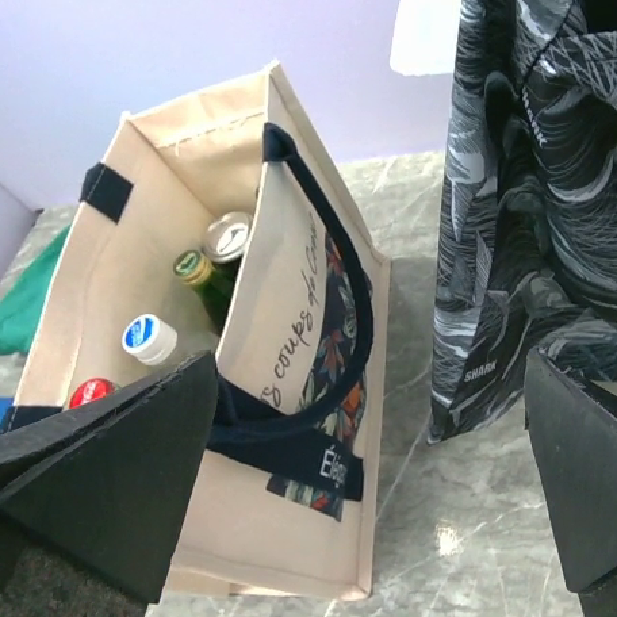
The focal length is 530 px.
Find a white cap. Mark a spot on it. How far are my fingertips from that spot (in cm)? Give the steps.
Where the fingertips would meet: at (367, 363), depth ≈ 14.9 cm
White cap: at (149, 340), depth ≈ 35.9 cm
Ahead = object depth - fingertip depth = 35.9 - 14.9 = 21.0 cm
Right of the fingertips ≈ -15.6 cm
Down from the fingertips ≈ 1.1 cm
Total distance = sqrt(ahead^2 + right^2 + down^2) = sqrt(21.0^2 + (-15.6)^2 + 1.1^2) = 26.2 cm
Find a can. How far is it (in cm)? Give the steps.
Pixel: (92, 387)
Edges: (71, 397), (111, 381)
Size in the image = sqrt((111 - 71)^2 + (397 - 381)^2) = 43 px
Real size ≈ 2.4 cm
Distance from the camera = focal length * real size / size in the image = 530 * 2.4 / 43 = 29.6 cm
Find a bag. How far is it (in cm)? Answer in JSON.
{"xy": [282, 516], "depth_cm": 34.9}
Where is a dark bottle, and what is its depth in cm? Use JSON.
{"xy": [194, 269], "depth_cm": 41.7}
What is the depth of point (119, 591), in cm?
9.6
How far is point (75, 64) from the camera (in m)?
0.652
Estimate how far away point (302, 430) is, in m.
0.325
